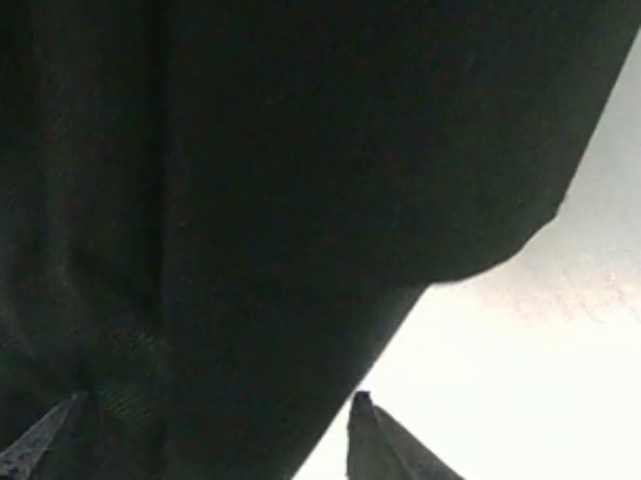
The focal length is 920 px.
> Where along the depth axis is the spot at (396,409), counting from the camera? Measure in centimeters. Format: JSON
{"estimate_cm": 19.6}
> Along the viewing direction, how far away is the spot at (58,115)? Measure in centimeters. Format: JSON
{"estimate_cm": 14.8}
> Compute the depth of the spot at (87,37) in camera coordinates. Measure in centimeters. Format: JSON
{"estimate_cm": 14.1}
> Which object, the spot at (426,368) or the spot at (555,189), has more distance to the camera? Format: JSON
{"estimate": "spot at (426,368)"}
> How far is the spot at (185,267) from where the picture was taken? Measure in centimeters. Format: JSON
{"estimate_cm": 14.8}
> So is the spot at (529,119) further from the camera than 40 centimetres, would you say? Format: JSON
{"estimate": false}
